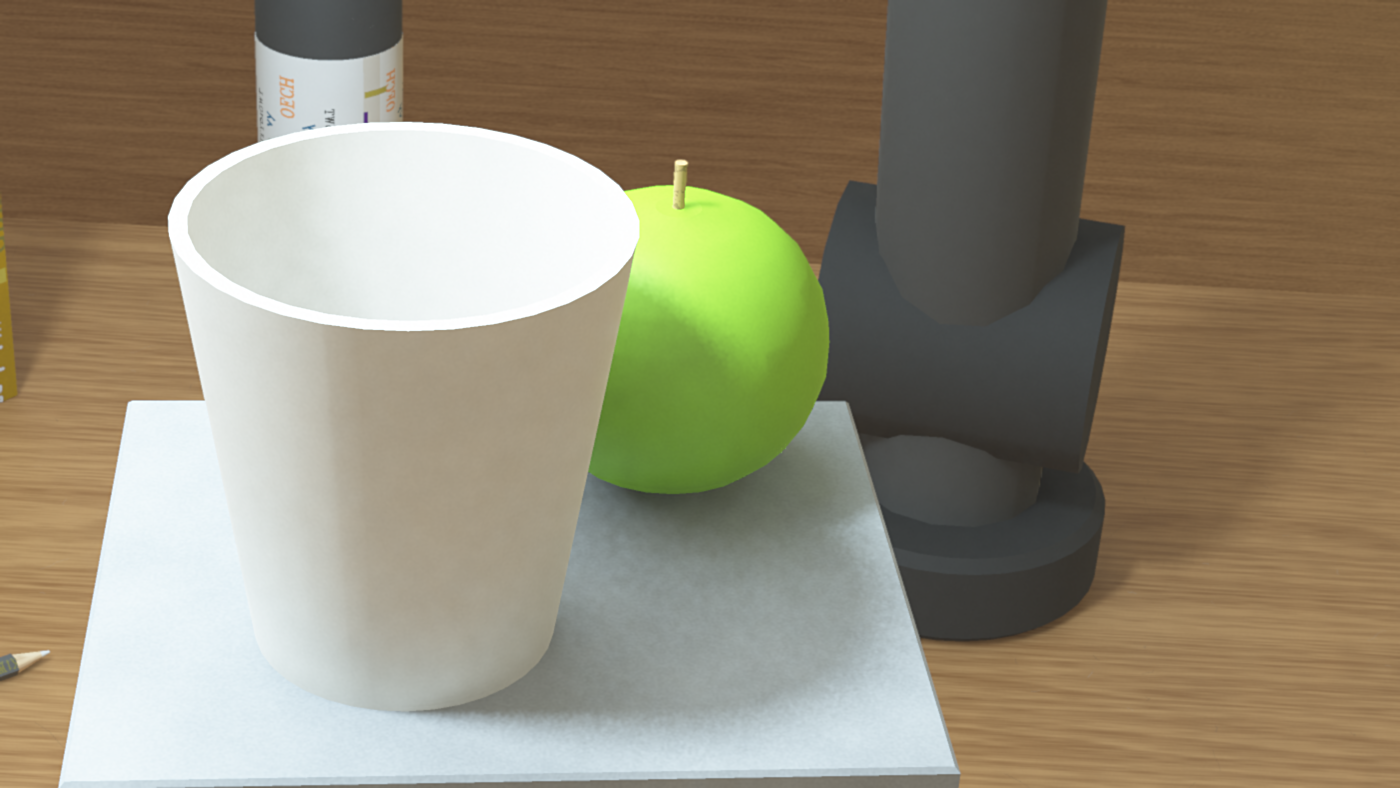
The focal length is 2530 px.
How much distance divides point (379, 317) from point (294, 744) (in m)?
0.089

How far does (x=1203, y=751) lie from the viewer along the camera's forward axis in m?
0.845

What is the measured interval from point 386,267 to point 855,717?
4.99 inches

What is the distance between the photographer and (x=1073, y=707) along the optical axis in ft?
2.828

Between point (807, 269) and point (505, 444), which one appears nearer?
point (505, 444)

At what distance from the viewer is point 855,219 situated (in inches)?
34.03

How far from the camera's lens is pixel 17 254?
1101mm

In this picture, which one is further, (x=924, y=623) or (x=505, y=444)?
(x=924, y=623)

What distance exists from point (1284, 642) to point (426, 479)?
53.5cm

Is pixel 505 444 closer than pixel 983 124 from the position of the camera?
Yes

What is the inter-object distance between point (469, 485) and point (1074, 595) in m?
0.495

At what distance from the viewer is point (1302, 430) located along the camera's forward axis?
3.399 feet

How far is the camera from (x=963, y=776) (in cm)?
82.6

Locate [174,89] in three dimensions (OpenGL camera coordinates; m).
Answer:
(-0.573, 0.332, -2.757)

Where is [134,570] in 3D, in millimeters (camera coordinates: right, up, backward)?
(-114, -35, -508)

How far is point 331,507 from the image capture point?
44.4 centimetres

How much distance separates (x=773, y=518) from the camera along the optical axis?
0.539 meters
